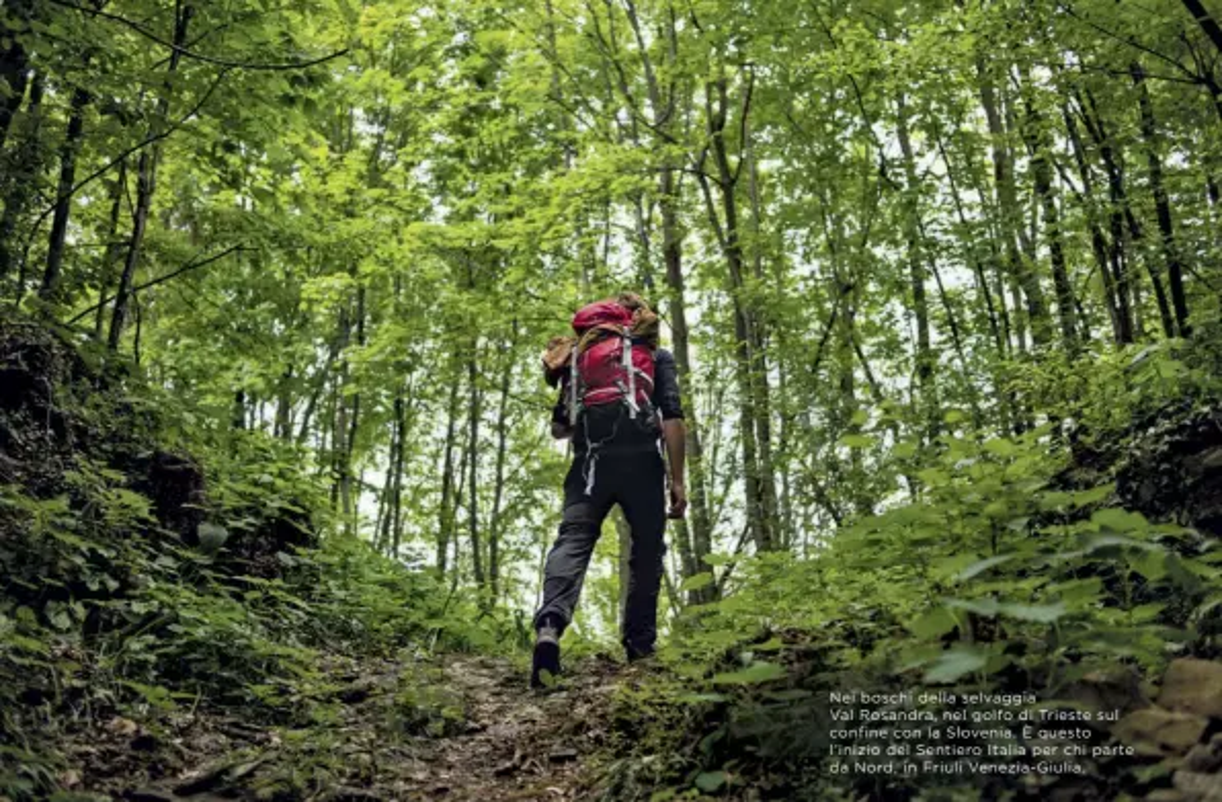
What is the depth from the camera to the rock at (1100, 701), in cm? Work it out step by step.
Opposite edges: (1076, 708), (1136, 671)
Real size across the line of sight ≈ 18.9 cm
Size in pixels = √((1136 - 1076)² + (708 - 671)²) = 70 px
Focal length ≈ 860 px
Depth = focal length · real size / size in pixels = 860 · 18.9 / 70 = 232.2 cm
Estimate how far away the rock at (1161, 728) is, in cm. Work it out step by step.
Opposite edges: (1113, 728), (1207, 728)
Real size across the line of sight ≈ 23.0 cm
Size in pixels = 1207 - 1113 = 94 px
Depth = focal length · real size / size in pixels = 860 · 23.0 / 94 = 210.4 cm
